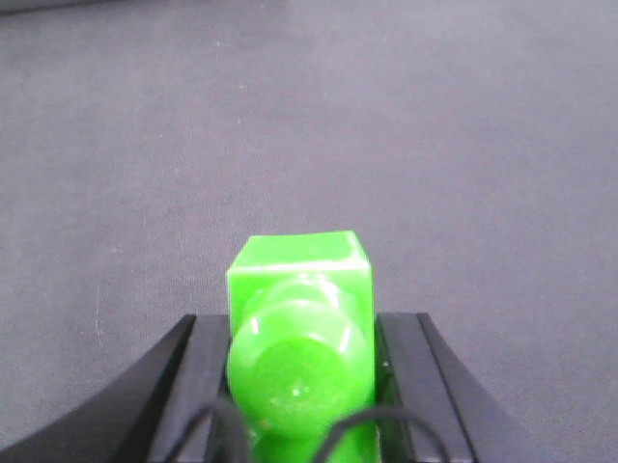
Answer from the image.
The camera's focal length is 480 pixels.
Please identify which of the spot at pixel (194, 184) and the spot at pixel (302, 391) is nearest the camera. Use a full sentence.
Looking at the spot at pixel (194, 184) and the spot at pixel (302, 391), what sits nearer the lens is the spot at pixel (302, 391).
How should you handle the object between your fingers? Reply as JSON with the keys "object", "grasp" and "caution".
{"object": "bright green block with a rounded front", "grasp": "hold it by its left and right sides with both fingers", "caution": "use a gentle, even grip so it does not slip or twist"}
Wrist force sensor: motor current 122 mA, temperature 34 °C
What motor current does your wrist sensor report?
The motor current is 122 mA.
What's the range from the camera to the spot at pixel (497, 289), in mm? Use a full sentence.
The spot at pixel (497, 289) has a depth from the camera of 482 millimeters.
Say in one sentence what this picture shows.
A dark gripper has its fingers on either side of a bright green block, with a plain grey surface behind it.
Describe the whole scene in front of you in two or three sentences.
A bright green block with a rounded, cylindrical part on the side facing the camera sits between two dark gripper fingers at the bottom of the view. Behind it is a plain, dark grey surface with a few tiny specks. A darker strip runs along the top left edge.
How much greater is the camera distance to the spot at pixel (109, 169) than to the green block seen at (300, 280), in mm? Use a full sentence.
Subtracting the depth of the green block seen at (300, 280) from that of the spot at pixel (109, 169) gives 494 millimeters.
